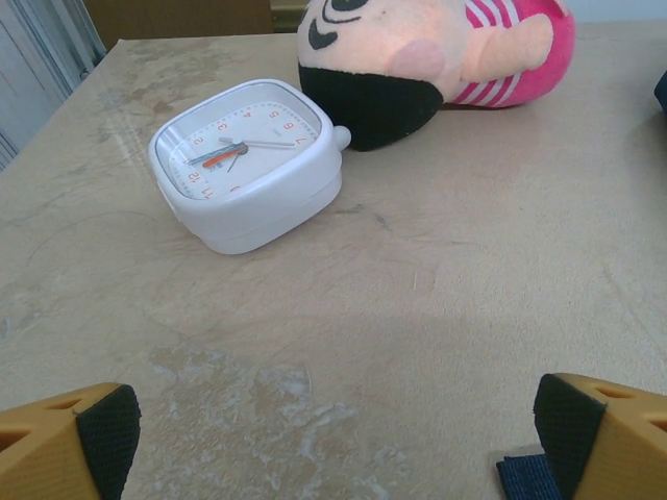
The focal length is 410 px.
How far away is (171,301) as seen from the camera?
0.201 metres

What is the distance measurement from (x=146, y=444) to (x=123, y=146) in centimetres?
21.4

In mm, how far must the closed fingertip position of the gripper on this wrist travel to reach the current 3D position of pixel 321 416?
75

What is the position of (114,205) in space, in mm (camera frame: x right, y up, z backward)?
(-133, 26, -249)

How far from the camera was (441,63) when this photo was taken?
0.220 metres

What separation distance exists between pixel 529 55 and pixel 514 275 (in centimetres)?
12.4

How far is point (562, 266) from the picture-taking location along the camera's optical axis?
0.200m

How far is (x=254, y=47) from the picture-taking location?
0.384 metres

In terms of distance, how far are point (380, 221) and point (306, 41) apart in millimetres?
109

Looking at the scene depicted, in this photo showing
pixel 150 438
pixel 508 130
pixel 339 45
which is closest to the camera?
pixel 150 438

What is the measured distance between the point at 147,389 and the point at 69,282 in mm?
83

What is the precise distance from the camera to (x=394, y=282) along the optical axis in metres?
0.199

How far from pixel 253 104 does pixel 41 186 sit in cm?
15.7

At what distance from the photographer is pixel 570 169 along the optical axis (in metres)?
0.245

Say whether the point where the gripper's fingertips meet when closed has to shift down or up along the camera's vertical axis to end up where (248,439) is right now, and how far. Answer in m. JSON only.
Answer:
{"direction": "down", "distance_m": 0.040}

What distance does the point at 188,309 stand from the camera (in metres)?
0.197

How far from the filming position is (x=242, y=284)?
20.5cm

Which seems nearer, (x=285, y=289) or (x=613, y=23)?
(x=285, y=289)

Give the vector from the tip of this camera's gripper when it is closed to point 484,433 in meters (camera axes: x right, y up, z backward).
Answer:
(0.058, -0.036, -0.059)

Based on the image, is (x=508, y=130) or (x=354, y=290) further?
(x=508, y=130)

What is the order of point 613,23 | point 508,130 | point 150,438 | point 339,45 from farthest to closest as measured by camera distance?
point 613,23 > point 508,130 > point 339,45 > point 150,438

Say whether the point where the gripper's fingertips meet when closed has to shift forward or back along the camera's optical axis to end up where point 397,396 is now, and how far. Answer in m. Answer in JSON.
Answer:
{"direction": "forward", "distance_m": 0.070}

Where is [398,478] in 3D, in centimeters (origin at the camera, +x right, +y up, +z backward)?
(2.5, -8.3, -14.5)

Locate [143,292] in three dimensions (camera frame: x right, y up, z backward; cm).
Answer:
(-9.4, -2.3, -20.6)

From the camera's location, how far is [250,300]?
0.198m

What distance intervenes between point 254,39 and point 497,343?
362 millimetres

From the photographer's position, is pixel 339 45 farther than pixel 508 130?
No
